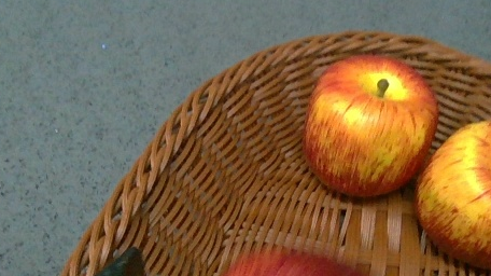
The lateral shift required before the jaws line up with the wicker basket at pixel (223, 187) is 0.037m left.
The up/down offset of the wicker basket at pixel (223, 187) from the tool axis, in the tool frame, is 0.059m down.
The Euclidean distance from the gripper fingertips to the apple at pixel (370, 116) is 0.114m.
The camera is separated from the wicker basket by 0.233m.
